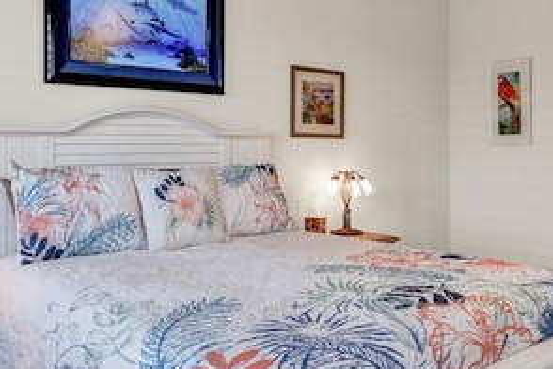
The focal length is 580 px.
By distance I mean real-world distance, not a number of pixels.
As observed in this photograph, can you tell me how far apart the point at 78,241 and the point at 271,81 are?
73.1 inches

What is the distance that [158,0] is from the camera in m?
3.31

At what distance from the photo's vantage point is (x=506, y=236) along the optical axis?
4721 millimetres

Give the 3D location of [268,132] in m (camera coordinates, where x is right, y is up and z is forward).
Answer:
(-0.05, 0.35, 3.88)

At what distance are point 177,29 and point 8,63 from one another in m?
0.95

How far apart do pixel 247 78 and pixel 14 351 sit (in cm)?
218

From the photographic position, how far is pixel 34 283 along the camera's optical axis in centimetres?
222

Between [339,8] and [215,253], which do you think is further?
[339,8]

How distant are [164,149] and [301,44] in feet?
4.42

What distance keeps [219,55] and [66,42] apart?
92 cm

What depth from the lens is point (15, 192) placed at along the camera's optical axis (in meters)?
2.55

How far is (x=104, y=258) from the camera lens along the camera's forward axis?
2.46m

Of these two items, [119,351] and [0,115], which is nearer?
[119,351]

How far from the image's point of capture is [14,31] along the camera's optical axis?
2.86 metres

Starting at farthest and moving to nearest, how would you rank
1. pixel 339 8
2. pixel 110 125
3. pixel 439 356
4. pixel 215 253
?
pixel 339 8 > pixel 110 125 > pixel 215 253 > pixel 439 356

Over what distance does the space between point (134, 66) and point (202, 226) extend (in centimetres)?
104

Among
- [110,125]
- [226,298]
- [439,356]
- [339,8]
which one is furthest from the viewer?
[339,8]

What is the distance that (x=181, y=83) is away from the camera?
11.2 feet

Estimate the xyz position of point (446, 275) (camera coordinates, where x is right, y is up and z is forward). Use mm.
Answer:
(613, -324, 2060)

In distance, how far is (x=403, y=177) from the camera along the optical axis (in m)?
4.75

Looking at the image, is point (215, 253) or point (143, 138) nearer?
point (215, 253)

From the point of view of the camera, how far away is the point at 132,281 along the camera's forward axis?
205cm

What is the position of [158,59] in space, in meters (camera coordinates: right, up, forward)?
(-0.67, 0.73, 3.33)
